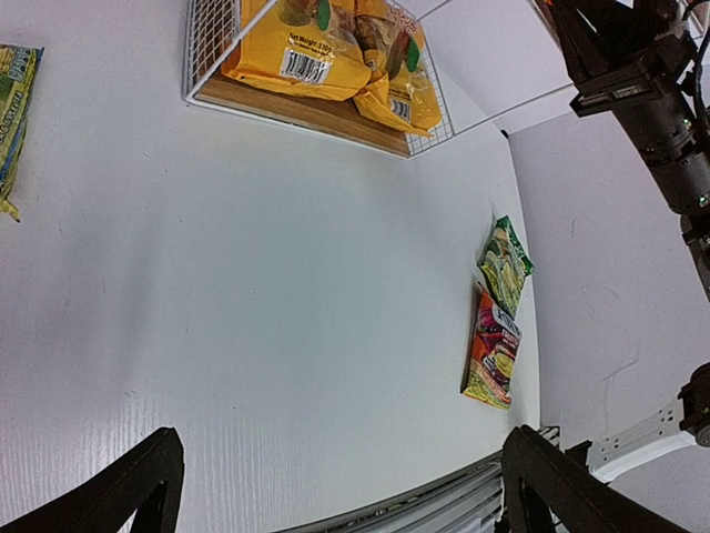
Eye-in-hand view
### Which sits further from the lens, the surface at (643, 342) or the surface at (178, 121)? Return JSON.
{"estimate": "surface at (643, 342)"}

### Which one's nearer, the surface at (624, 262) or the surface at (438, 221)? Return JSON.
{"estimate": "surface at (438, 221)"}

### Nearer to camera: the surface at (362, 122), or the surface at (90, 428)? Return JSON.
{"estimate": "surface at (90, 428)"}

